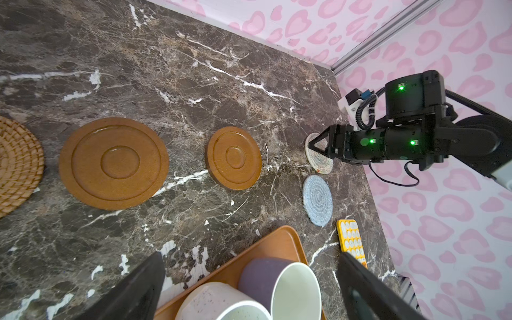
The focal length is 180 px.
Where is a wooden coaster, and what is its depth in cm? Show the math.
Pixel: (114, 157)
Edge pixels: (113, 117), (113, 209)
Apparent span = 209 − 117 = 92 px
Physical span ≈ 10.7 cm
Depth = focal length × physical span / apparent span = 180 × 10.7 / 92 = 20.9 cm
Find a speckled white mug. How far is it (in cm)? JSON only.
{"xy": [216, 301], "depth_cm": 18.2}
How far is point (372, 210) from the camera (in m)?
0.56
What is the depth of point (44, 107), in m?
0.20
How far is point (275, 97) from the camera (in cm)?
43.4
